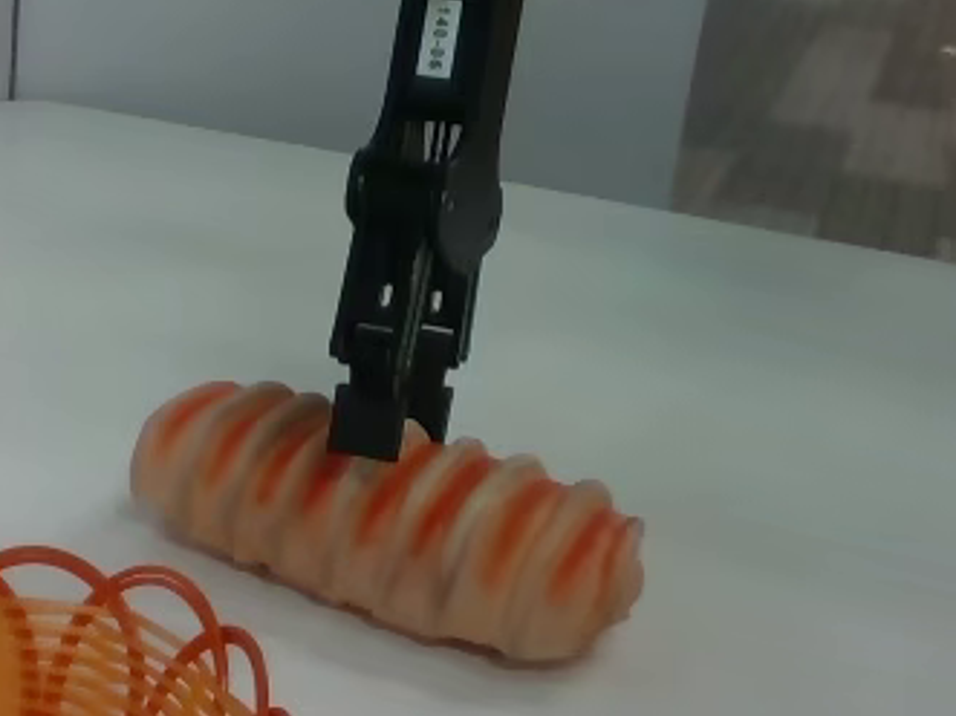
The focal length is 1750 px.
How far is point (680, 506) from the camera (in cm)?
52.9
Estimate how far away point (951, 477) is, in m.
0.570
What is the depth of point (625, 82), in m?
0.953
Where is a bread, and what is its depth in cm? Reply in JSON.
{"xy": [460, 544], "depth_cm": 42.9}
